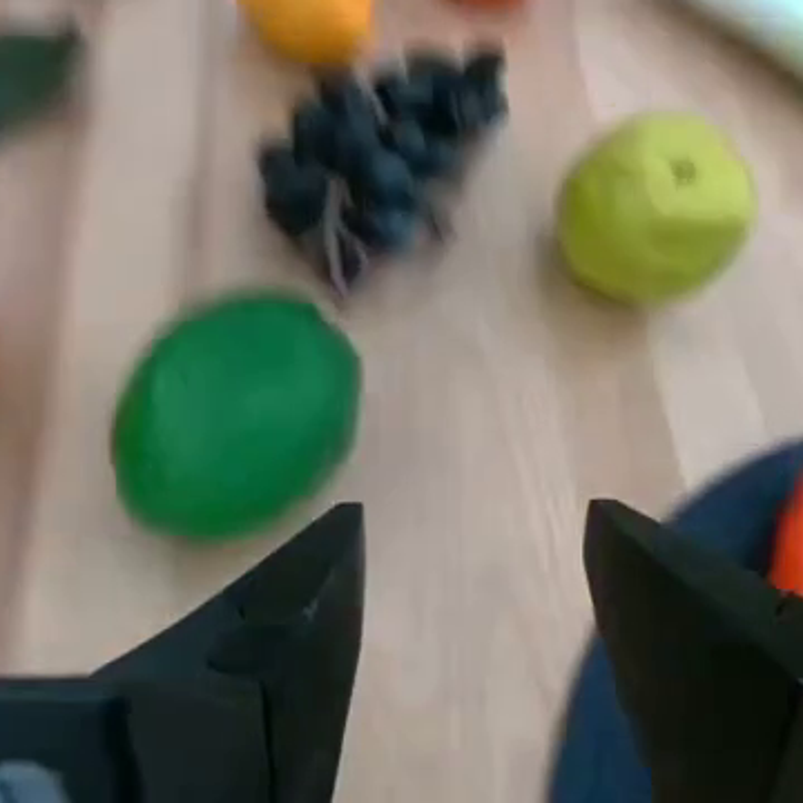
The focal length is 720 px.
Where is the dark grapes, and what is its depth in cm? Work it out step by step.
Pixel: (378, 148)
Edge pixels: (351, 73), (443, 236)
Span in pixels = √((443 − 351)² + (236 − 73)²) = 187 px
Physical span ≈ 7.4 cm
Distance = focal length × physical span / span in pixels = 720 × 7.4 / 187 = 28.5 cm
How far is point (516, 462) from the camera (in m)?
0.27
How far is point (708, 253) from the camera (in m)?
0.28
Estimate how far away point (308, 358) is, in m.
0.21
